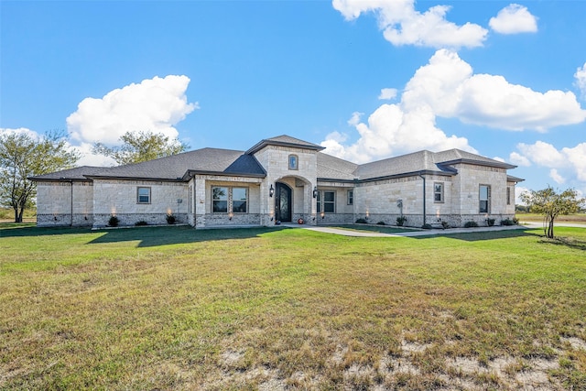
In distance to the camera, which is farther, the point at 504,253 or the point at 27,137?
the point at 27,137

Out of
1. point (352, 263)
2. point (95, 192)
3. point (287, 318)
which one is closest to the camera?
point (287, 318)

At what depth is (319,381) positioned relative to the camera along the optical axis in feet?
8.34

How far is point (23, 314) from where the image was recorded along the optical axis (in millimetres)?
4008

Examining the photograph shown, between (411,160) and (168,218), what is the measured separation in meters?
17.4

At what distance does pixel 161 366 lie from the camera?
8.98 feet

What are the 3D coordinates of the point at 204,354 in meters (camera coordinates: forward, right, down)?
(2.96, -0.93, 1.68)

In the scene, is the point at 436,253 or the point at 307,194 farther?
the point at 307,194

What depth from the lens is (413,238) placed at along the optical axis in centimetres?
1220

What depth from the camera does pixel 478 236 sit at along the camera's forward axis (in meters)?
13.0

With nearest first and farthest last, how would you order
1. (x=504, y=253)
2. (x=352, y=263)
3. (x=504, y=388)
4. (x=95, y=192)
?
(x=504, y=388) < (x=352, y=263) < (x=504, y=253) < (x=95, y=192)

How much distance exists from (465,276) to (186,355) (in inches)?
222

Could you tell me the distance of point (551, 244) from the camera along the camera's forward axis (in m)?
10.7

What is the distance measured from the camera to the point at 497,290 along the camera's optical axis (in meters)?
4.96

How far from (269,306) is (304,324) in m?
0.81

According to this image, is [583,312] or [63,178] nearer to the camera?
[583,312]

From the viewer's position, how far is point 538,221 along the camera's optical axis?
24.5 meters

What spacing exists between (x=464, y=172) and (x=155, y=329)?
1913cm

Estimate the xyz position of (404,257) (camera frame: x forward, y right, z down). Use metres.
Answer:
(7.98, 3.18, 1.78)

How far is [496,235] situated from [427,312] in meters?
12.1

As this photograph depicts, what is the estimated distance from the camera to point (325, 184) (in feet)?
67.2

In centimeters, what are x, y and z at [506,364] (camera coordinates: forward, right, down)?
(281, 215, 170)

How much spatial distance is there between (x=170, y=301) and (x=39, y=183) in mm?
21675
